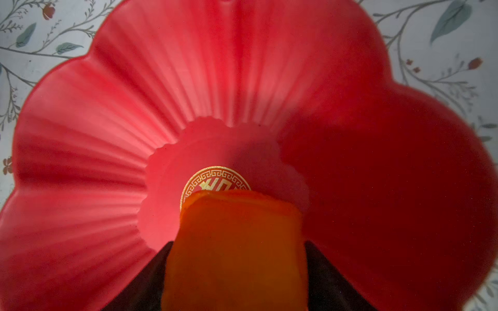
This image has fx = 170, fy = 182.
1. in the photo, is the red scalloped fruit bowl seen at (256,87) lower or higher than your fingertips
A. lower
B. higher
B. higher
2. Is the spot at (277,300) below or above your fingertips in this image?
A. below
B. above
A. below
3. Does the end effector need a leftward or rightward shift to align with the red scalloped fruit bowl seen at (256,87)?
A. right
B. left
A. right
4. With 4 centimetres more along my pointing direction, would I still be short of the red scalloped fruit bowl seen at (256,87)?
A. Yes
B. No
A. Yes
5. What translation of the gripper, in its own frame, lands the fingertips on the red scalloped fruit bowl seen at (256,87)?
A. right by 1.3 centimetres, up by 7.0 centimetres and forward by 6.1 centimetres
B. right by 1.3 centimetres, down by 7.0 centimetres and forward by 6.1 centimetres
A. right by 1.3 centimetres, up by 7.0 centimetres and forward by 6.1 centimetres
